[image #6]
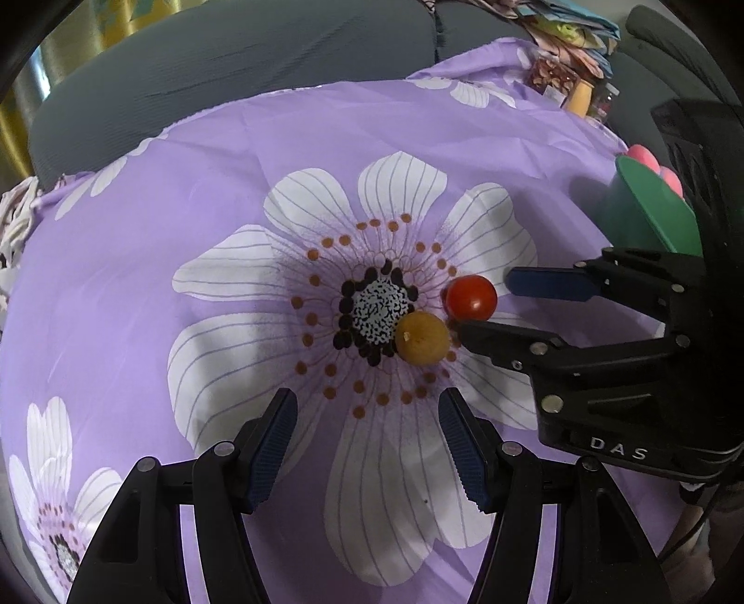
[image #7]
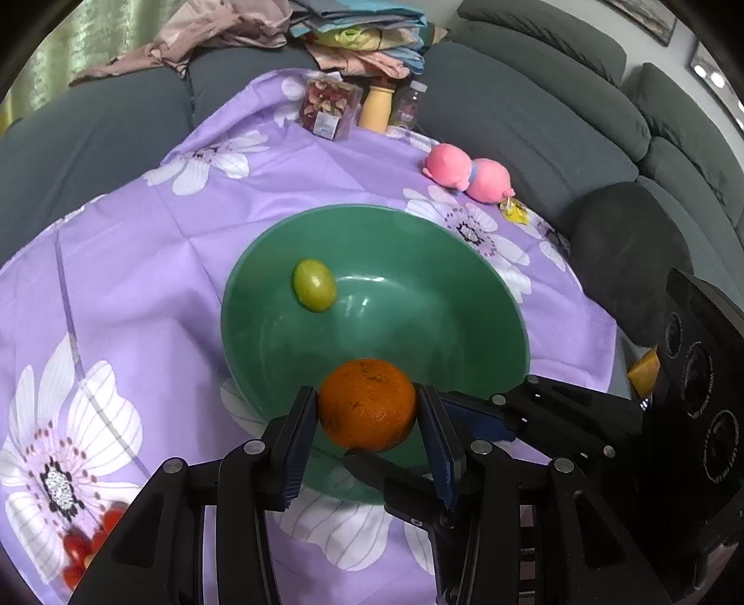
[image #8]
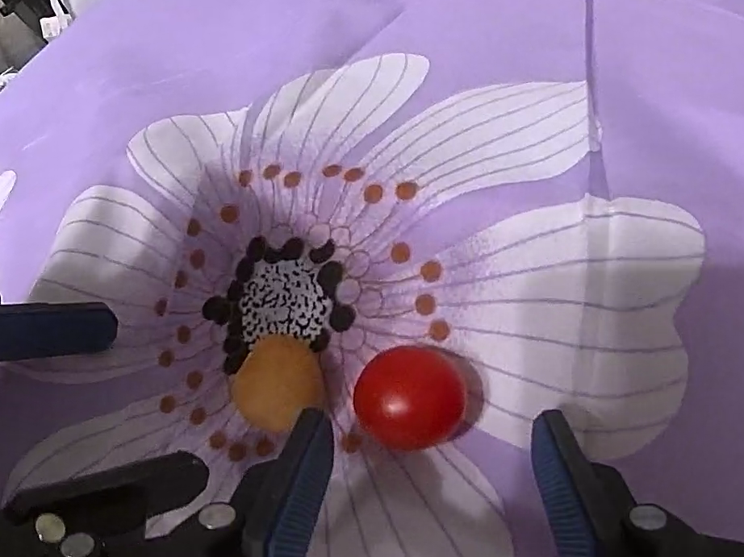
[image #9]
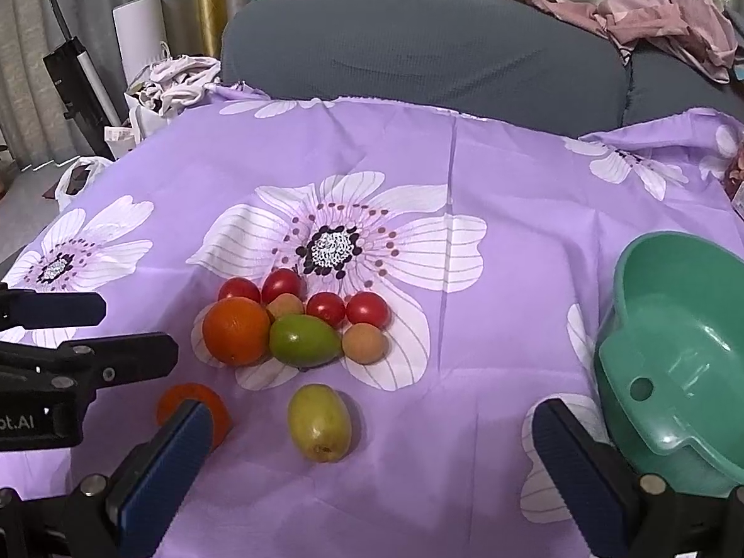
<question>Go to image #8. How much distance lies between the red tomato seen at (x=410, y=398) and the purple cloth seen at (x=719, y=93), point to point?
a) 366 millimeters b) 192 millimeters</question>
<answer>b) 192 millimeters</answer>
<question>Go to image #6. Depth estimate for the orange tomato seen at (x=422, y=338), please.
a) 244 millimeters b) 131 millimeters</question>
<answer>b) 131 millimeters</answer>
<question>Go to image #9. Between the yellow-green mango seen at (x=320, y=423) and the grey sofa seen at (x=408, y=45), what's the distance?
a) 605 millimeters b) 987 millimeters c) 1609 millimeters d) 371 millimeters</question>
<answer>a) 605 millimeters</answer>
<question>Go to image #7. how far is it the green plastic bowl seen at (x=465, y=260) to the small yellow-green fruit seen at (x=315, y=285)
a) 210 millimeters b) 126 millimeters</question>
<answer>b) 126 millimeters</answer>
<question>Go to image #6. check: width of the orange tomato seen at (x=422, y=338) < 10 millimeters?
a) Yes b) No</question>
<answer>b) No</answer>
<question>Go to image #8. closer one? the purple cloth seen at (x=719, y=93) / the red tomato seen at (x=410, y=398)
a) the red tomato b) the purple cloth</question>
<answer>a) the red tomato</answer>
